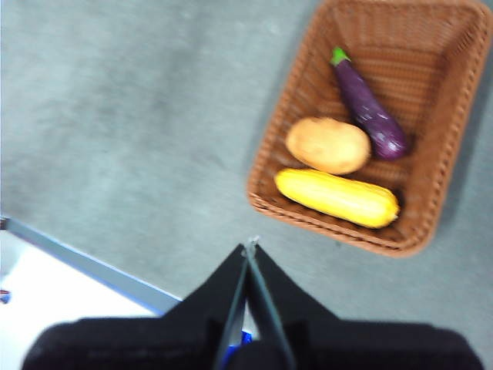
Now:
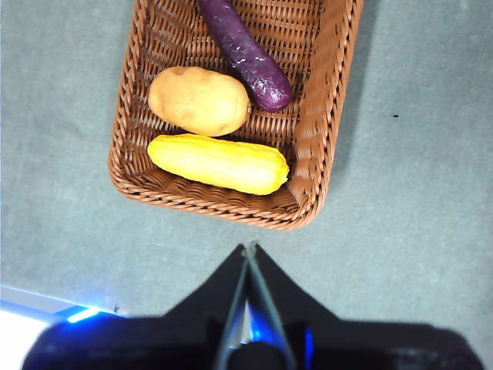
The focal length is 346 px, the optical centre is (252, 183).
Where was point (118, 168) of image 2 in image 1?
[254, 186]
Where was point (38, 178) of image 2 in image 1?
[183, 194]
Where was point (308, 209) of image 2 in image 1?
[416, 241]
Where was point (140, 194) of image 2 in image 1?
[267, 208]
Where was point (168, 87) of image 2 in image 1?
[305, 130]
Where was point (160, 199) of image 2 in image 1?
[283, 214]
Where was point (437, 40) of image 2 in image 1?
out of view
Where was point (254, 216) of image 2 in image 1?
[363, 239]
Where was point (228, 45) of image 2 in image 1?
[357, 106]
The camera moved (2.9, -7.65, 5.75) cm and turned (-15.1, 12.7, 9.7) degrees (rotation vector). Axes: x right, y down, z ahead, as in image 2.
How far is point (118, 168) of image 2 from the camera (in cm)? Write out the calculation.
In image 1: (254, 186)
Lens distortion: small
Corrected for the turn = (254, 186) rotated by (15.1, -12.7, -9.7) degrees = (167, 98)
Shift in y = 98 − 168 = -70 px
Pixels from centre = 98 − 183 = -85 px
Depth = (focal length × move down − pixels from centre × move ahead) / shift = (346 × (-7.65) − (-85) × 5.75) / (-70) = (-2646.9 − (-488.75)) / (-70) = -2158.15 / (-70) = 30.8 cm
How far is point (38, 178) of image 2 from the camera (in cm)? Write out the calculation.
In image 1: (183, 194)
Lens distortion: small
Corrected for the turn = (183, 194) rotated by (15.1, -12.7, -9.7) degrees = (90, 119)
Shift in y = 119 − 178 = -59 px
Pixels from centre = 119 − 183 = -64 px
Depth = (focal length × move down − pixels from centre × move ahead) / shift = (346 × (-7.65) − (-64) × 5.75) / (-59) = (-2646.9 − (-368)) / (-59) = -2278.9 / (-59) = 38.6 cm
